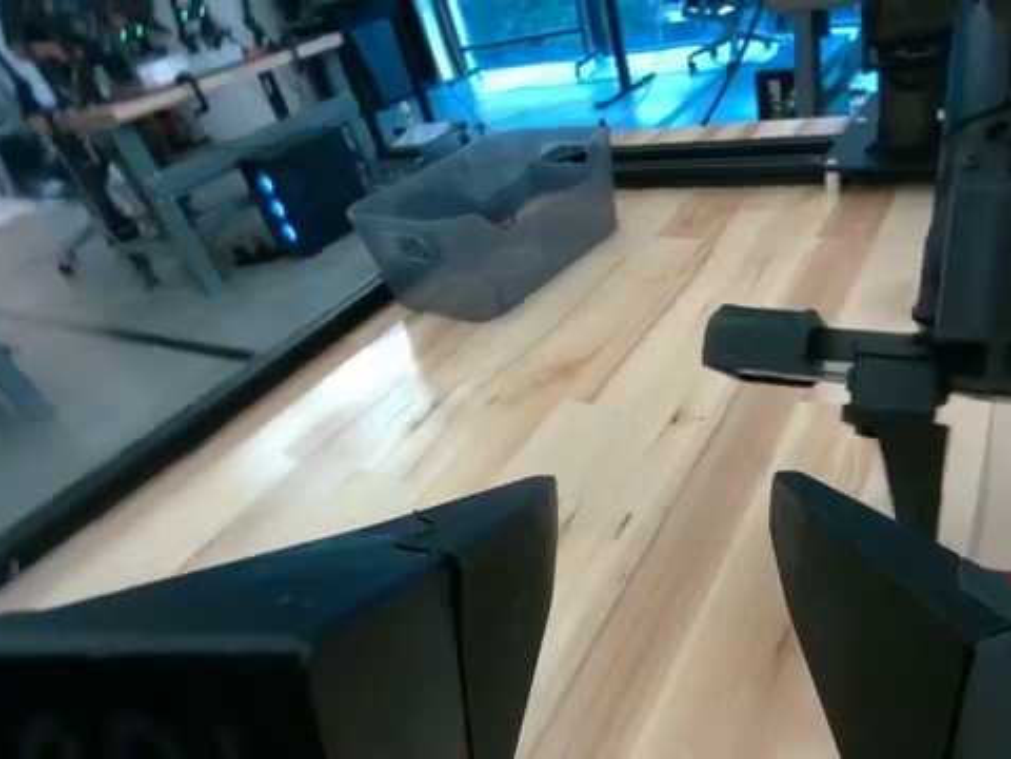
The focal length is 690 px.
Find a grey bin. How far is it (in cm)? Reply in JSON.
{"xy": [472, 232], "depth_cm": 47.2}
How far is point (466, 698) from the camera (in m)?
0.06
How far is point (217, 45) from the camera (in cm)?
332.0
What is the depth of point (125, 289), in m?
3.56
